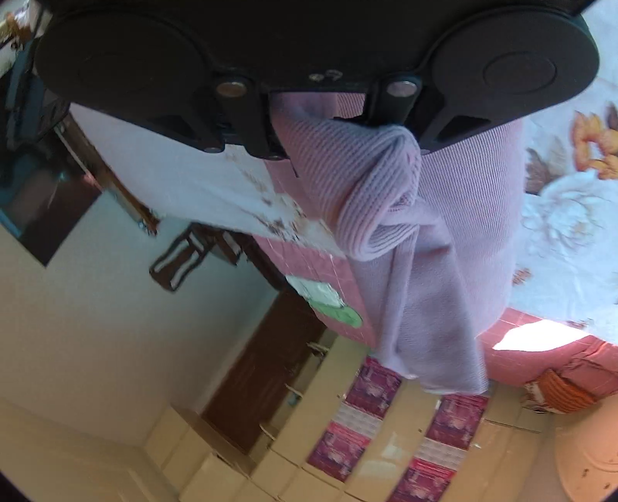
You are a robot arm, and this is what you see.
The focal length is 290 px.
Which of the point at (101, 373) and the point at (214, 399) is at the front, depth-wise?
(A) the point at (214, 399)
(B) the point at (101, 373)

(B)

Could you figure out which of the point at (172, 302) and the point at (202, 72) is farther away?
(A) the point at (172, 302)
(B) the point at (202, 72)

(A)

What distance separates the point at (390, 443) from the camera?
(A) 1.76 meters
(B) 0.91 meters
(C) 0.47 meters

(A)

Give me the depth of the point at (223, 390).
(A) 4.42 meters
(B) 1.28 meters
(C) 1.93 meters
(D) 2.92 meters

(D)

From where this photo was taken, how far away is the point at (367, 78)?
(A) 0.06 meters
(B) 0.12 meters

(A)

